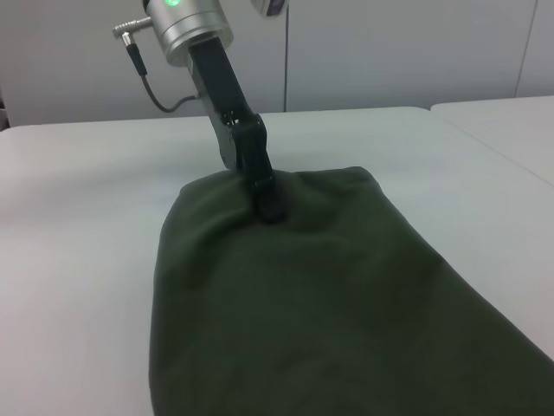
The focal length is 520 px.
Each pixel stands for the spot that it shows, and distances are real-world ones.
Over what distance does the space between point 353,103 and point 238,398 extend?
2.061ft

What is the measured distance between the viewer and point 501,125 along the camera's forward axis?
73.1 cm

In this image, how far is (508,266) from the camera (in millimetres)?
422

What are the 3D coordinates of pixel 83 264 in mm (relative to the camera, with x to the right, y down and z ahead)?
(-159, 44, 424)

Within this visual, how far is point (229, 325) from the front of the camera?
0.34 meters

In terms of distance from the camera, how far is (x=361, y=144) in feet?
2.19

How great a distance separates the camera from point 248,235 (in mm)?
444

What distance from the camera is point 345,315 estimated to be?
0.35m

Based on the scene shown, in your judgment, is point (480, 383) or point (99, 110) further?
point (99, 110)

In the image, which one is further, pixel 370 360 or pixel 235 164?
pixel 235 164

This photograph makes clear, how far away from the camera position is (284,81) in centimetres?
80.5

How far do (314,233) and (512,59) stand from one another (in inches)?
23.17

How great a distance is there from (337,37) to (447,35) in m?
0.17

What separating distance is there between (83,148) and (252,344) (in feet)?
1.35

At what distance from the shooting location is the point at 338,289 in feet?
1.24

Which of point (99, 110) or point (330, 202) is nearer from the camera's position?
point (330, 202)

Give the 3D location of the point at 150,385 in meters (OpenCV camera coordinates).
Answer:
(-0.076, 0.102, 0.306)

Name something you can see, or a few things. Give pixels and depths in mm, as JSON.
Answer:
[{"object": "cloth", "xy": [303, 303], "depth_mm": 365}]
